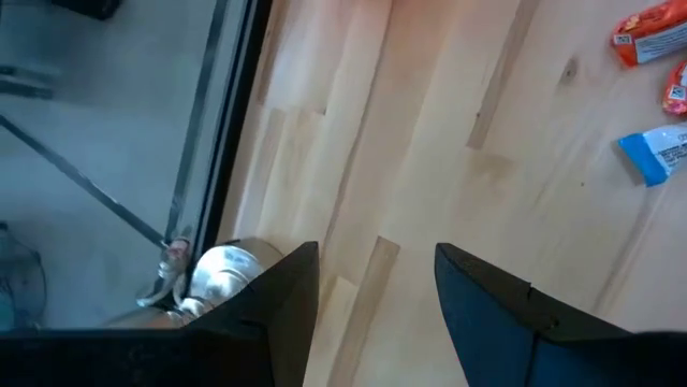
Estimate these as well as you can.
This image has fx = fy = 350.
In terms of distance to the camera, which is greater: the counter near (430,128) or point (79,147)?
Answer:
point (79,147)
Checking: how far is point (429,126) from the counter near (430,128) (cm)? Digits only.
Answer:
0.2
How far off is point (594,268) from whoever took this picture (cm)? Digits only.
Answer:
23.4
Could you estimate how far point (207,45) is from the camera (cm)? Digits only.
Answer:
159.3
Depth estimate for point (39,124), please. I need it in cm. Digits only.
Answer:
238.3
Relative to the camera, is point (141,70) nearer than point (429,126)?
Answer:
no
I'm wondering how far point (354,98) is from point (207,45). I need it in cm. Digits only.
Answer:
156.0
